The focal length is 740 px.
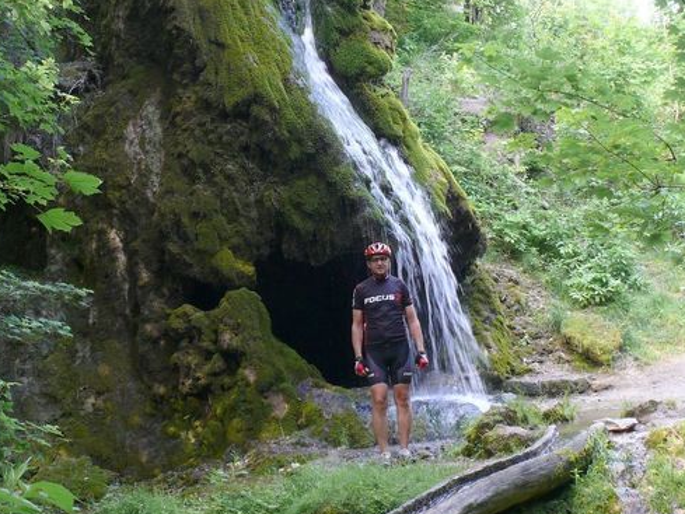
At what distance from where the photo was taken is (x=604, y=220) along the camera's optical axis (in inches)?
182

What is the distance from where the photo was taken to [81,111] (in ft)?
30.5

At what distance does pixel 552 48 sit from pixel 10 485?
351 centimetres

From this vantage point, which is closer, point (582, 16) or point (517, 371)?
point (517, 371)

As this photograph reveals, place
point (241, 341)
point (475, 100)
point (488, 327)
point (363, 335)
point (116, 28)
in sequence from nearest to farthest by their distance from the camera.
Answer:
1. point (363, 335)
2. point (241, 341)
3. point (116, 28)
4. point (488, 327)
5. point (475, 100)

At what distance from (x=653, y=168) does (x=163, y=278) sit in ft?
19.4

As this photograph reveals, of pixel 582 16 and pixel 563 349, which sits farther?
pixel 582 16

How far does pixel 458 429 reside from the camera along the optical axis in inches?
308

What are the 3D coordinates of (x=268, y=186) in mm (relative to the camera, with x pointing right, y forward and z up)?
(-894, 9142, 859)

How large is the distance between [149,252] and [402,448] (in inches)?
152

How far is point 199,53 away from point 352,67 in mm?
2874

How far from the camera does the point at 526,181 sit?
712 inches

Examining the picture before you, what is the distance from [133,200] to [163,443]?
272 centimetres

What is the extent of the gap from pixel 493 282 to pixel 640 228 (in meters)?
8.72

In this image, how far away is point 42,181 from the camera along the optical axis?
9.99 feet

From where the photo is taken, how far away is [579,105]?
434 cm

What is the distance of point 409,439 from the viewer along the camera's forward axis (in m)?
7.11

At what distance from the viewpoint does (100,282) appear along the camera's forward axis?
8.52 metres

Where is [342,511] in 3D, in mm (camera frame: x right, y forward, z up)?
(9, 4721, -1572)

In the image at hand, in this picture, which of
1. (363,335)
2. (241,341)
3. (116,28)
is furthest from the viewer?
(116,28)

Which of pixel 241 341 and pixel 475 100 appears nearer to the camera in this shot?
pixel 241 341

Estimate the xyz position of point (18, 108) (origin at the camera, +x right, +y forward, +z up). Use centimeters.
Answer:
(-189, 451, 88)

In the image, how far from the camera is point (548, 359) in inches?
463
